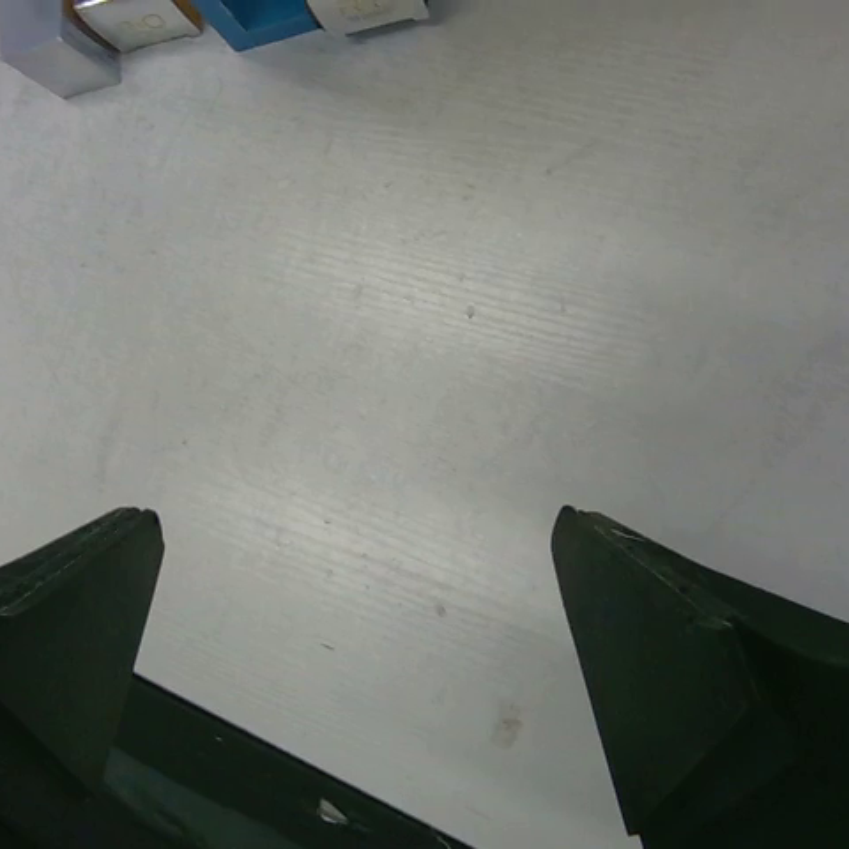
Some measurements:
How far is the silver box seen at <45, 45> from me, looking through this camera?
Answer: 32.4 cm
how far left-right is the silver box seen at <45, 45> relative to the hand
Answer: 14.4 cm to the left
